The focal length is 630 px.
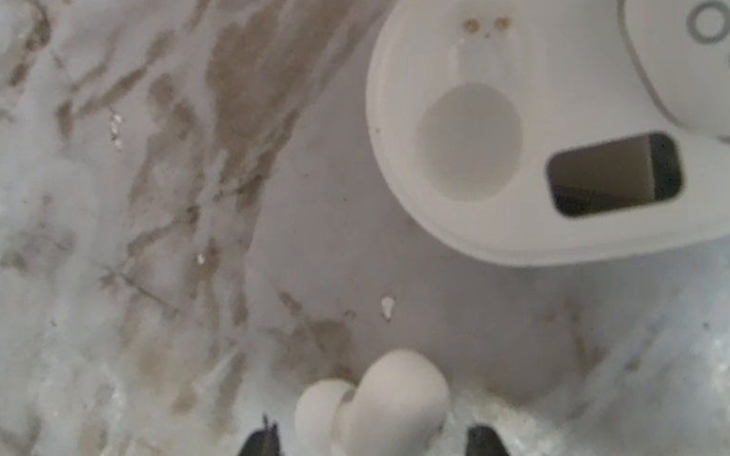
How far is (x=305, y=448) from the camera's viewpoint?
129 mm

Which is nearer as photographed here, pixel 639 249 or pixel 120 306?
pixel 639 249

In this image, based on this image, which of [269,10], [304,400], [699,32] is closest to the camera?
[699,32]

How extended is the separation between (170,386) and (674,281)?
0.095 m

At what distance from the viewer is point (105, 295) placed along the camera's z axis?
0.433ft

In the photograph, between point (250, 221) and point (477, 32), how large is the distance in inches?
2.25

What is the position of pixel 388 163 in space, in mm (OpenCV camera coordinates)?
(3, -9, 87)

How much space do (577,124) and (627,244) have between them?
1.6cm

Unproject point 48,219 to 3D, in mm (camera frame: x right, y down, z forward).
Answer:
(-64, -3, 130)

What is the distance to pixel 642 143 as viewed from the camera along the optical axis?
75mm

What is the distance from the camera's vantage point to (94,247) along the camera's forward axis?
12.9cm

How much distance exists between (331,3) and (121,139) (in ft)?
0.160

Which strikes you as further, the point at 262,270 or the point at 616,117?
the point at 262,270

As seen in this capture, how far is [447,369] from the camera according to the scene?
115mm

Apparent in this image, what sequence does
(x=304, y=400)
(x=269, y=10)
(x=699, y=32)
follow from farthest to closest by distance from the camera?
(x=304, y=400) → (x=269, y=10) → (x=699, y=32)

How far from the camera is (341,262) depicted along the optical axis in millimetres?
114

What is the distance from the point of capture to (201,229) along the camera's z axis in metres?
0.121

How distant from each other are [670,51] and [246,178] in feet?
0.238

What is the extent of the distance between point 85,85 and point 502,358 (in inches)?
3.50

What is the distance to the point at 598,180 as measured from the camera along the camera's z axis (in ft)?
0.259

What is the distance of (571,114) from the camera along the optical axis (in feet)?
0.250

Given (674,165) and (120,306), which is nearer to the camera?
(674,165)

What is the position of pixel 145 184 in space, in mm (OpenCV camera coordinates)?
(-42, -8, 121)
